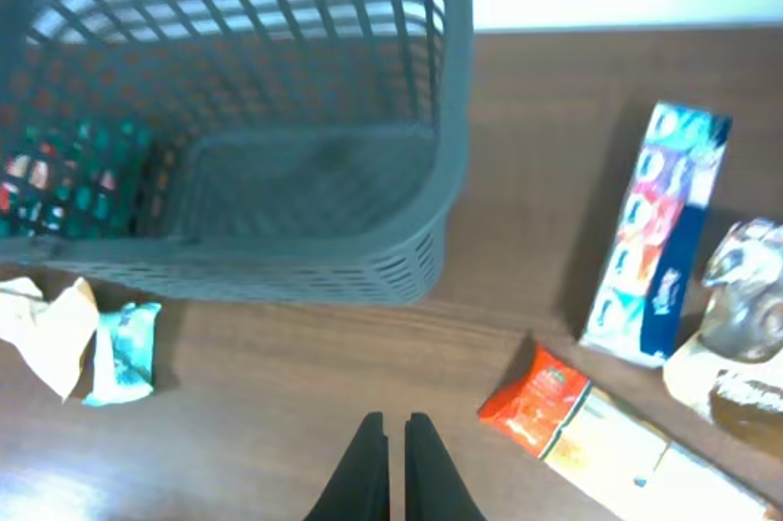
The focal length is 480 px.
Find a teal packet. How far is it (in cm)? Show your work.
Position in the image: (124, 359)
Edge pixels: (117, 402), (126, 305)
Apparent span = sqrt((126 - 117)^2 + (402 - 305)^2) = 97 px
Real span: about 11.1 cm
Distance from the camera = focal length * real span / apparent span = 480 * 11.1 / 97 = 54.9 cm
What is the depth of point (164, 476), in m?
0.53
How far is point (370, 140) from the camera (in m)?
0.59
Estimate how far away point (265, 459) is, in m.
0.51
